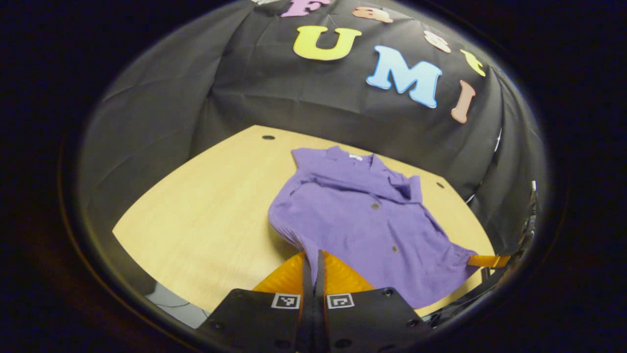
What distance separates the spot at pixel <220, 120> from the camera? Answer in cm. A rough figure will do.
84 centimetres.
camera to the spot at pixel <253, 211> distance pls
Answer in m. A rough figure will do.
0.30 metres.
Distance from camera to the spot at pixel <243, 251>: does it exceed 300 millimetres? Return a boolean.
False
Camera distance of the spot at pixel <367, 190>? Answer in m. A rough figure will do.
0.41 metres.
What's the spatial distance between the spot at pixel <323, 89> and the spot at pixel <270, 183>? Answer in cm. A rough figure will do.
59 centimetres.
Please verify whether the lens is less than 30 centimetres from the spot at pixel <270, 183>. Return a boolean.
False
